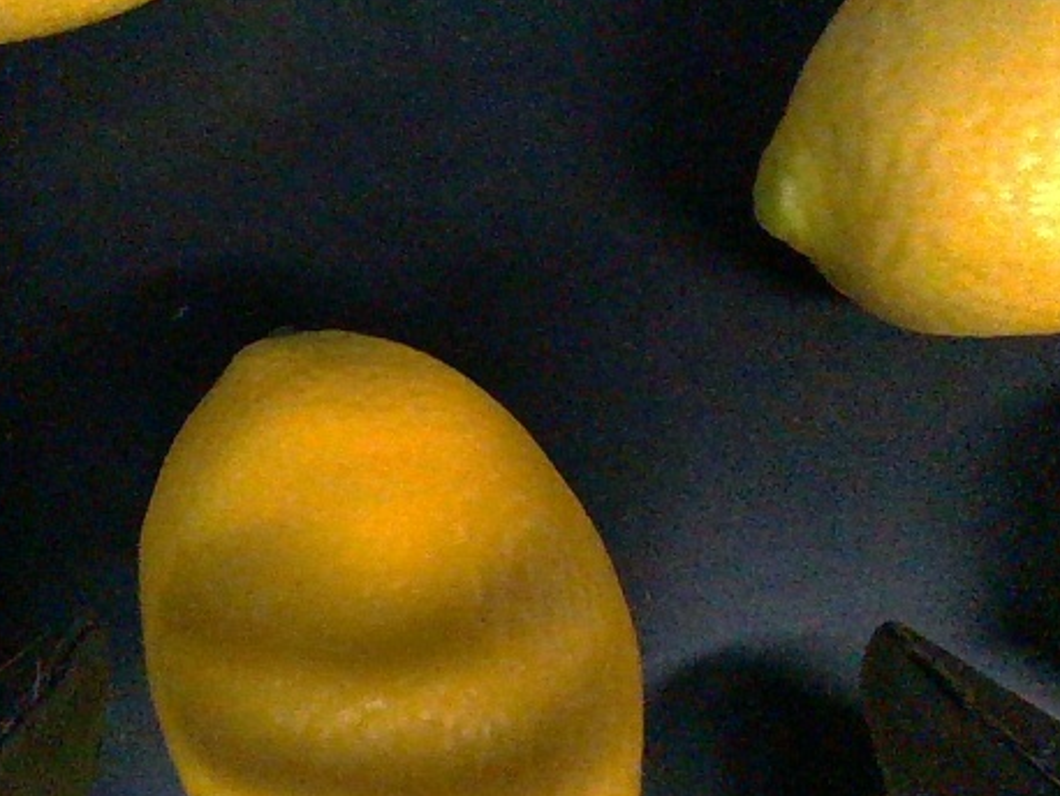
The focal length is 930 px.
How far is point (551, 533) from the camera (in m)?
0.113
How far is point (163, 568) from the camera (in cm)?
11.4
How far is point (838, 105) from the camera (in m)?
0.120
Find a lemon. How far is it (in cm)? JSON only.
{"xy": [387, 644], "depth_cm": 10.0}
